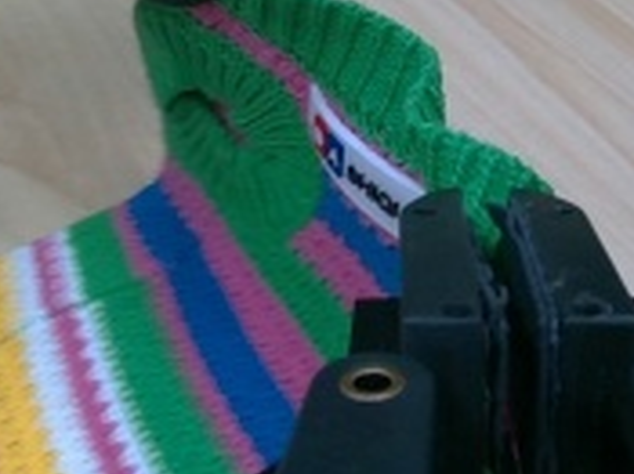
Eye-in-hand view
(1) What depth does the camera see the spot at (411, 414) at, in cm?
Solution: 6.6
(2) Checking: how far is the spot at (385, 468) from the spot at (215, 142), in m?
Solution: 0.152
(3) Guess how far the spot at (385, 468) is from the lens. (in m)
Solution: 0.061
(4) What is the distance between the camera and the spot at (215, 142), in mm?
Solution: 203
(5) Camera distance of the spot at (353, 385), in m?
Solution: 0.071
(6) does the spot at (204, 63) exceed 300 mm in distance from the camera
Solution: no
